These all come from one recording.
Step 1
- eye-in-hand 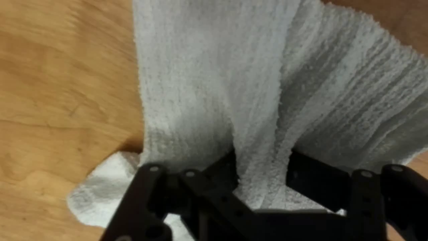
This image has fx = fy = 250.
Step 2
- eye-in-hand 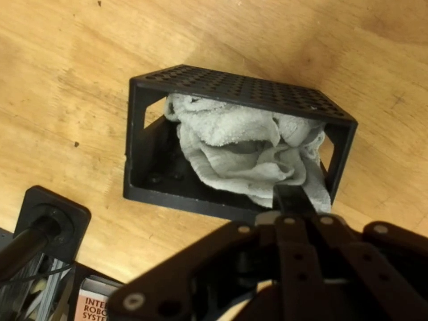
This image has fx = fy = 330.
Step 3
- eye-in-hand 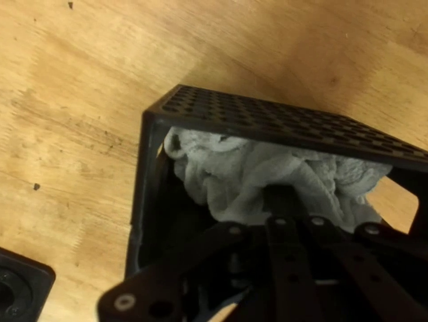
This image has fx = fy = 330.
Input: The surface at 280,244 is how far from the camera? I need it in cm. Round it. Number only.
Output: 10
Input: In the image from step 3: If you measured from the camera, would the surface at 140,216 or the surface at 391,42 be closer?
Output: surface at 140,216
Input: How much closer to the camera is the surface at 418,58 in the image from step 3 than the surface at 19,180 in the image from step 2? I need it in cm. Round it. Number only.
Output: 14
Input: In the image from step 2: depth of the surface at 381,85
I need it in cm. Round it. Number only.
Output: 30
